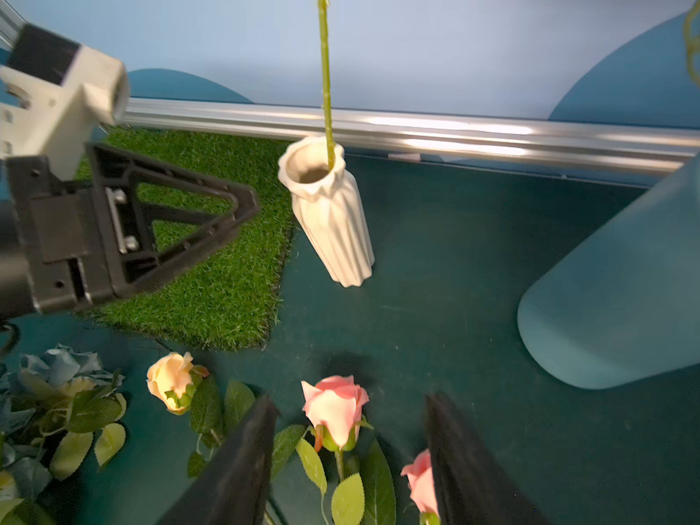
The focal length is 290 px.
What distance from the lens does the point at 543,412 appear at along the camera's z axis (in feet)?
0.93

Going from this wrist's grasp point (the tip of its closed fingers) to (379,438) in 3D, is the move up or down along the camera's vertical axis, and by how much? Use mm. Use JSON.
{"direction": "down", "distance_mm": 114}

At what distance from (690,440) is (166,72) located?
0.74 meters

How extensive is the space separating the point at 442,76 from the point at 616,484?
0.39 meters

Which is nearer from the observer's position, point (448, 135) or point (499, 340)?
point (499, 340)

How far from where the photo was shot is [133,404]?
35.3cm

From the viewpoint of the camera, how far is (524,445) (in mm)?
275

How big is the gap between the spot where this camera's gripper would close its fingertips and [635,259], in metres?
0.18

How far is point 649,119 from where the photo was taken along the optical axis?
0.29 meters

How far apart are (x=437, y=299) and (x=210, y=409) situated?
10.71 inches

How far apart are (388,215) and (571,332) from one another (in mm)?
231

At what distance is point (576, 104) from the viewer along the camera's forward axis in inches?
12.02

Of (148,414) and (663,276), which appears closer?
(663,276)

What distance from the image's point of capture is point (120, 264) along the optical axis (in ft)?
0.44

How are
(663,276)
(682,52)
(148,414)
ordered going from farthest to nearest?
(148,414), (682,52), (663,276)

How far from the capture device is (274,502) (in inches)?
11.47

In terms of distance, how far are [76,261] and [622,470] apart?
0.41 m

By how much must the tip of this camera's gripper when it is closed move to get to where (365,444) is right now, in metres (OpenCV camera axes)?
(0.016, 0.120, 0.201)

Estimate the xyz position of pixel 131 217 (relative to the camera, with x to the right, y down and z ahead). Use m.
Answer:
(-0.109, -0.021, 0.144)

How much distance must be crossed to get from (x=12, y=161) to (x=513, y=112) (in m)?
0.41

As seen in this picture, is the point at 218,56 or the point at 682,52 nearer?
the point at 682,52

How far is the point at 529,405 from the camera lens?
0.29m

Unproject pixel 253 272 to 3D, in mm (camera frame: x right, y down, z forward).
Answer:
(-127, 11, 384)

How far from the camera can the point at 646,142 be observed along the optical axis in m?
0.29

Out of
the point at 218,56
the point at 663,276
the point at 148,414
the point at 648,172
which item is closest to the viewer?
the point at 663,276

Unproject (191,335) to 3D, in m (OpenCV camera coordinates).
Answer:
(-0.199, 0.085, 0.370)

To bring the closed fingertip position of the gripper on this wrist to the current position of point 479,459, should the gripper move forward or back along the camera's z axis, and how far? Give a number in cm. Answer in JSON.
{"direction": "back", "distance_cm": 2.9}
